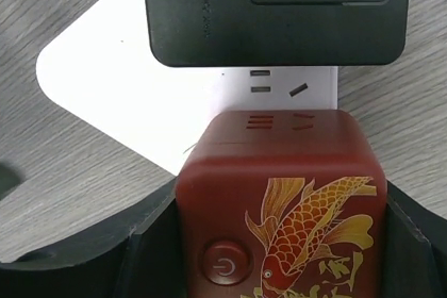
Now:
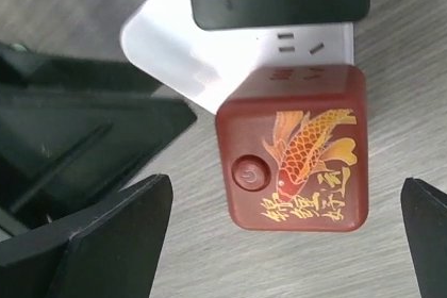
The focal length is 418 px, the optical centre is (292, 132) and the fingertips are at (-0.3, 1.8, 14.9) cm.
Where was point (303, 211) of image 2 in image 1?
out of view
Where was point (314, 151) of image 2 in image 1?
[317, 232]
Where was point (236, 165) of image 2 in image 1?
[205, 251]
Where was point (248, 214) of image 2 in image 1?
out of view
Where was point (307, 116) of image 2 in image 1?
[310, 185]
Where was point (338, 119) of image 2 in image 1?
[353, 190]
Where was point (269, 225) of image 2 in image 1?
out of view
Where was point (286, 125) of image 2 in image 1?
[280, 196]
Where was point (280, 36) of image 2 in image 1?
[253, 73]
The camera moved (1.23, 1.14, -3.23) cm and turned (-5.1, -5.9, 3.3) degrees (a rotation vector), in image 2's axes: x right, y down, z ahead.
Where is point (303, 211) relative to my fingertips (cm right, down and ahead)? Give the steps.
Match in image 1: out of view, so can't triangulate
Depth ≈ 16.0 cm
Right of the camera = (x - centre x) * depth / focal length = (303 - 292) * 16.0 / 418 = 0.4 cm
Down from the camera = (y - centre y) * depth / focal length = (211 - 132) * 16.0 / 418 = 3.0 cm
From the fingertips = (right, down, depth) - fingertips = (0.4, 3.0, 16.0) - (-0.3, 1.8, 14.9) = (0.7, 1.2, 1.1) cm
Between the fingers? maybe
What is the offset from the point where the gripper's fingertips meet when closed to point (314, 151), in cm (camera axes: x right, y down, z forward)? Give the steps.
Match in image 1: (317, 232)
Lens distortion: small
Without the rotation = (317, 232) rotated by (5.1, 5.9, -3.3) degrees = (364, 192)
Disparity in x = 364 - 314 = 50 px
Pixels from centre = 364 - 292 = 72 px
Depth = (focal length * move right - pixels from centre * move ahead) / disparity = (418 * 1.23 - 72 * (-3.23)) / 50 = (514.14 - (-232.56)) / 50 = 746.7 / 50 = 14.9 cm
Right of the camera = (x - centre x) * depth / focal length = (314 - 292) * 14.9 / 418 = 0.8 cm
Down from the camera = (y - centre y) * depth / focal length = (151 - 132) * 14.9 / 418 = 0.7 cm
From the fingertips = (right, down, depth) - fingertips = (0.8, 0.7, 14.9) - (-0.3, 1.8, 14.9) = (1.1, -1.1, 0.0) cm
Between the fingers? maybe
